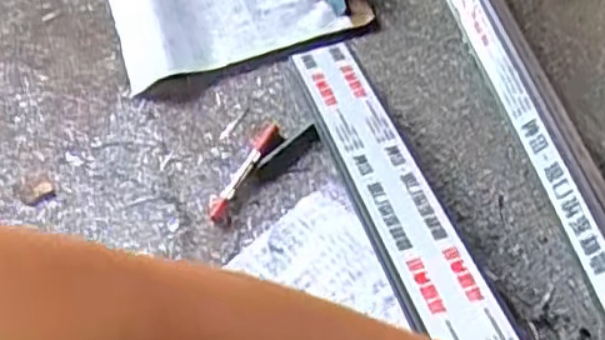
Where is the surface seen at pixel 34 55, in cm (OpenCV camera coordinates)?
(-34.5, -14.7, 99.4)

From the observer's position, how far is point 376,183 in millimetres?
761

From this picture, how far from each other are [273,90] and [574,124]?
0.345m

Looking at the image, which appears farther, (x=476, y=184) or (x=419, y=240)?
(x=476, y=184)

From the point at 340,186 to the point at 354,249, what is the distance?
0.082 metres

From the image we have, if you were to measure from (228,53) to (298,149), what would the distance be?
0.188 metres

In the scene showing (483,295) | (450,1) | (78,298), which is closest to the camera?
(78,298)

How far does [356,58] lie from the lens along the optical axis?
3.025ft

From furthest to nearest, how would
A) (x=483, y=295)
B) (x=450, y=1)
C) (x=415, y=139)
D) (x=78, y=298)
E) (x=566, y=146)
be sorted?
(x=450, y=1) > (x=415, y=139) > (x=566, y=146) > (x=483, y=295) > (x=78, y=298)

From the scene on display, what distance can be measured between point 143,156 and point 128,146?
0.026 m

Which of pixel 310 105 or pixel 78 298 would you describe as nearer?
pixel 78 298

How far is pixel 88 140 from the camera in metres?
0.890

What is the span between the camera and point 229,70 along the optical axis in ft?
3.123

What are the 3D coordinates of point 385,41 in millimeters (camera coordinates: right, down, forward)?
(103, -159, 953)

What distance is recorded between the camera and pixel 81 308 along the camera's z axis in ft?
0.963

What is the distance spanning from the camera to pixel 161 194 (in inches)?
33.48

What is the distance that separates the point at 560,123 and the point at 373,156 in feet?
0.645

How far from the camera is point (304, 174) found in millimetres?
841

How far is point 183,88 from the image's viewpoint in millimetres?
931

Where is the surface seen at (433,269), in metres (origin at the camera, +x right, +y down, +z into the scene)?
(0.114, 0.087, 0.671)

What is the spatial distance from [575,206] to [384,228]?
176 mm

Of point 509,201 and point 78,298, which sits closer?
point 78,298

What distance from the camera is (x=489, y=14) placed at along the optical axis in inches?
35.10
